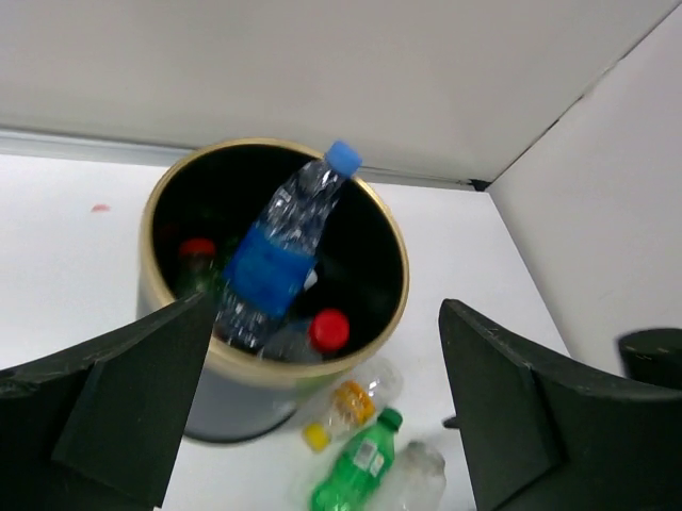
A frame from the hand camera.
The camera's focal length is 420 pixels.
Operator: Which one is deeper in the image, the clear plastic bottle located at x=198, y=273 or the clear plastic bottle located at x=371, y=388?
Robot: clear plastic bottle located at x=371, y=388
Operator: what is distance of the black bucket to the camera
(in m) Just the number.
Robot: 0.41
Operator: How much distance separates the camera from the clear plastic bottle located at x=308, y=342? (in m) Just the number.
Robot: 0.35
